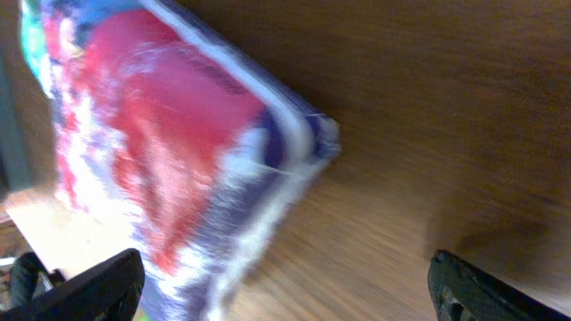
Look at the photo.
Is it more than 0.04 meters from the camera to pixel 438,17?
Options: No | Yes
Answer: Yes
what depth is pixel 103,61 at
Options: 0.338 meters | 0.177 meters | 0.093 meters
Answer: 0.093 meters
Depth estimate for pixel 311,302, please.
Options: 0.082 meters | 0.141 meters | 0.047 meters
Answer: 0.141 meters
Would you say pixel 405,106 sits under 0.2 meters away from the camera?
Options: Yes | No
Answer: Yes
What's the depth of pixel 110,153 in this frame?
Options: 0.098 meters | 0.162 meters
Answer: 0.098 meters
